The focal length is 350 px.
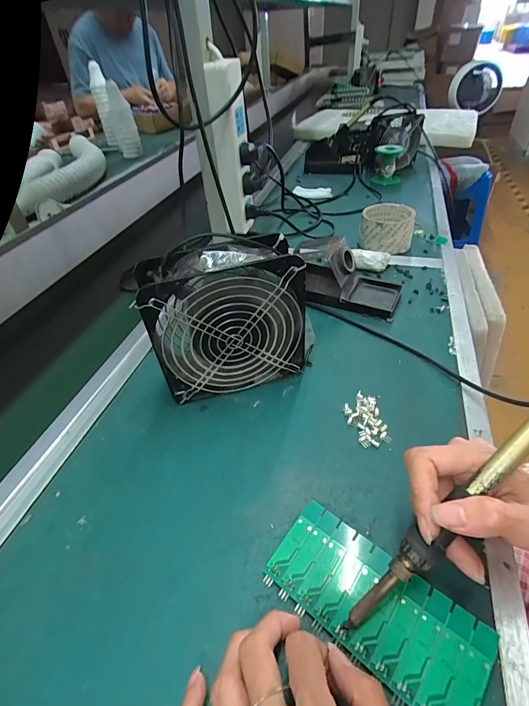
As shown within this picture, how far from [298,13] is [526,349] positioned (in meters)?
2.055

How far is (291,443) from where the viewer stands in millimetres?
344

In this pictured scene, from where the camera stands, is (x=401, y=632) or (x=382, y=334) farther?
(x=382, y=334)

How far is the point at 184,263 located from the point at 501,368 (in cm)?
145.9

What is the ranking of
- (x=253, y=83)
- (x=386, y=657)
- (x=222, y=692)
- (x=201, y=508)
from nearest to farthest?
(x=222, y=692), (x=386, y=657), (x=201, y=508), (x=253, y=83)

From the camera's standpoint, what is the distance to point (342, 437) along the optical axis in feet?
1.130

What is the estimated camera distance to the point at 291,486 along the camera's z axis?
12.18 inches

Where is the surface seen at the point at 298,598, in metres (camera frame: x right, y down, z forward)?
(0.023, 0.169, 0.243)

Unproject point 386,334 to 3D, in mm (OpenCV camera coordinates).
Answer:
(153, -23, 440)

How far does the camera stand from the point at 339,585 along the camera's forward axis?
9.66 inches

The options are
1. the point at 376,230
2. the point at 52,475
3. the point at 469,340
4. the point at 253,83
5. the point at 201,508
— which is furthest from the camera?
the point at 253,83

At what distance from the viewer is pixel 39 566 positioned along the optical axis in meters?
0.275

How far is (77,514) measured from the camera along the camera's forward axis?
30.4cm

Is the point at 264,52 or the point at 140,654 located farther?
the point at 264,52

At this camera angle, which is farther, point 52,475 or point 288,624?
point 52,475

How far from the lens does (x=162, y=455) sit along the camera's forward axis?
34.3 centimetres

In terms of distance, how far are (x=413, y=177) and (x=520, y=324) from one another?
3.563 feet

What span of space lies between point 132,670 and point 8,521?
0.169m

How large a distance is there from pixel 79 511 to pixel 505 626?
327 mm

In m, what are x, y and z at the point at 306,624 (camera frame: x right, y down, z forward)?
(0.028, 0.182, 0.236)

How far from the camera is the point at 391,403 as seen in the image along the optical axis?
0.366 m

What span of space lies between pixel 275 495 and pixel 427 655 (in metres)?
0.141

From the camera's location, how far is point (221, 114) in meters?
0.479
